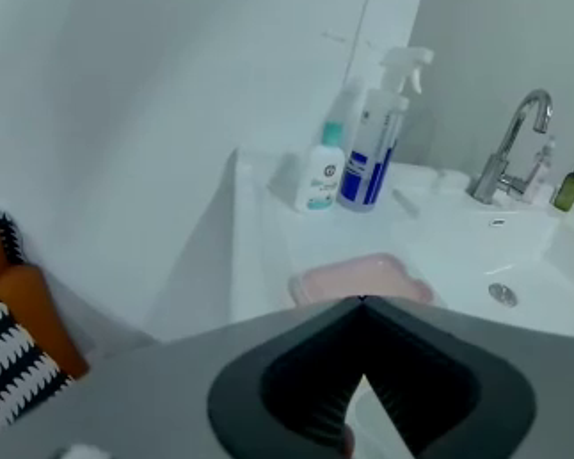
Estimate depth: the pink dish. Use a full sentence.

The pink dish appears at a camera distance of 10.0 inches.

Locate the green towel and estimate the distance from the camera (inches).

No green towel in view, so I can't say.

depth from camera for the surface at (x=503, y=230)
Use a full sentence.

The surface at (x=503, y=230) sits 18.0 inches from the camera.

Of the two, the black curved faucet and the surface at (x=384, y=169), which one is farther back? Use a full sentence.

I'd need a view that shows the black curved faucet, and this one doesn't.

